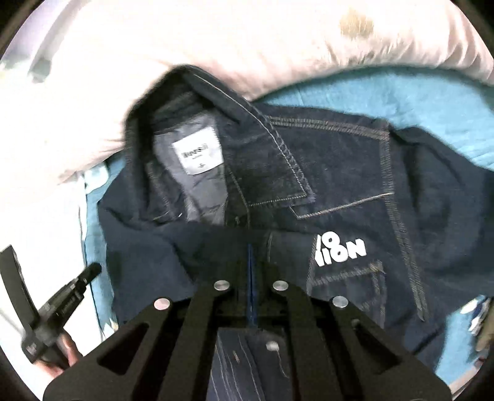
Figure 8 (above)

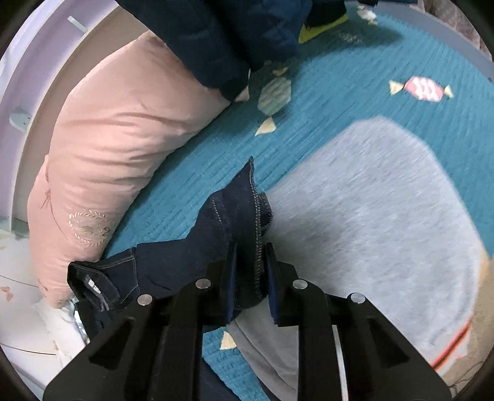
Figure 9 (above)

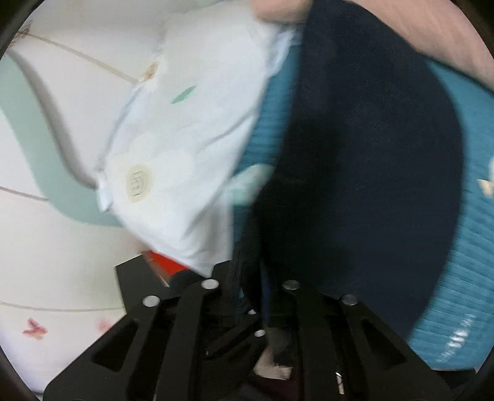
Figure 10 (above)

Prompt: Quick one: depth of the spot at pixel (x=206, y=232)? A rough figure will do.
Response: 34 cm

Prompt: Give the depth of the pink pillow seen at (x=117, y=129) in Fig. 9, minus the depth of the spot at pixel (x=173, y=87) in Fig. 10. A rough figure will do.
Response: -8 cm

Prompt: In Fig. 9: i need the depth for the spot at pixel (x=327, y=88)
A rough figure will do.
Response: 28 cm

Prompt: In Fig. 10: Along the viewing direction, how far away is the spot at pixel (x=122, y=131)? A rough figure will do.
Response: 41 cm

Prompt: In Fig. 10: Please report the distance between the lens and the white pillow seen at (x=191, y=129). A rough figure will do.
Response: 33 cm

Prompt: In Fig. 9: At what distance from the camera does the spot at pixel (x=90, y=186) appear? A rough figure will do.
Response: 29 cm

